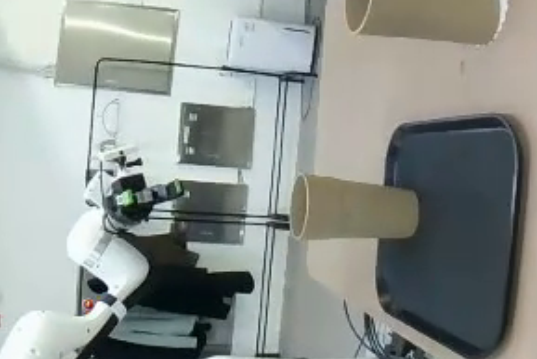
**How broad is the tall tapered tan-brown matte tumbler @ x=329, y=209 (centimeters)?**
6.9

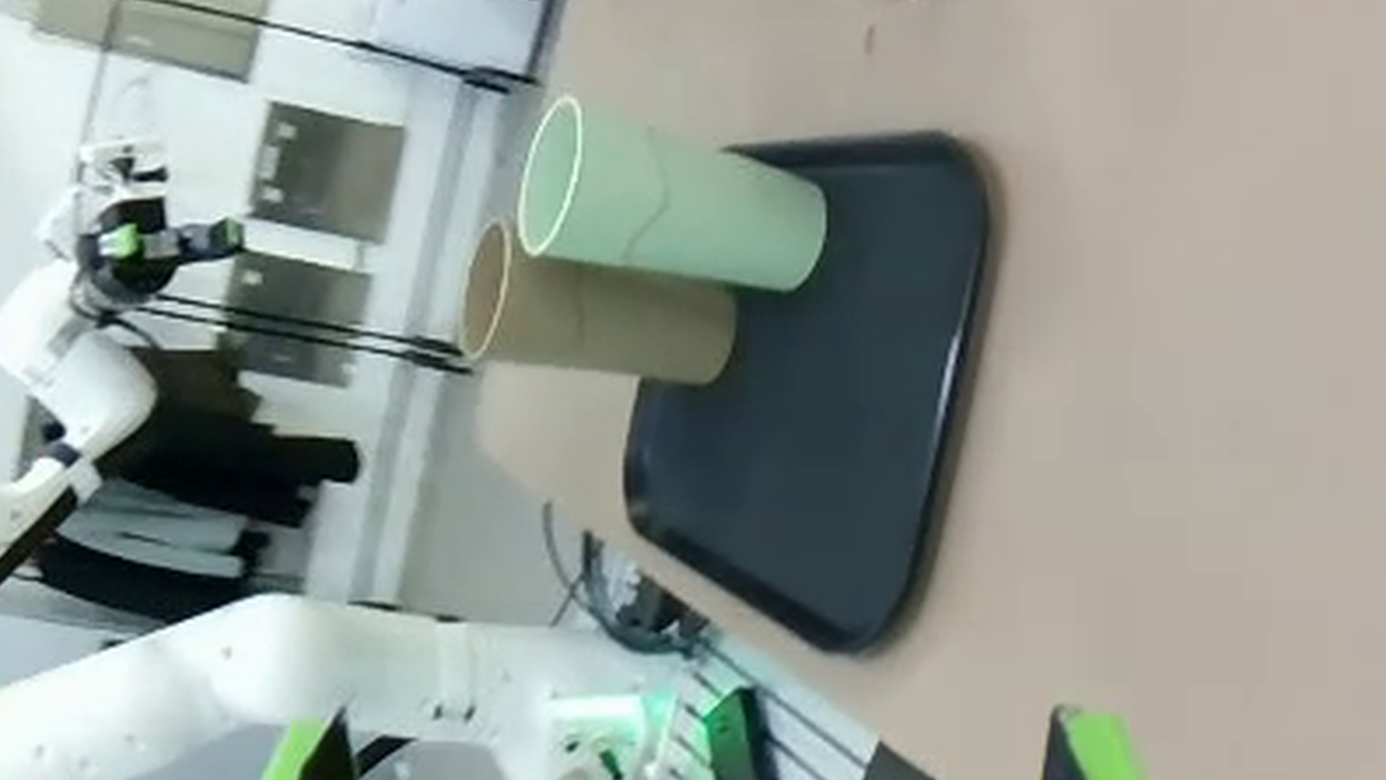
**How broad is the cup @ x=621, y=194 (centimeters)?**
7.2

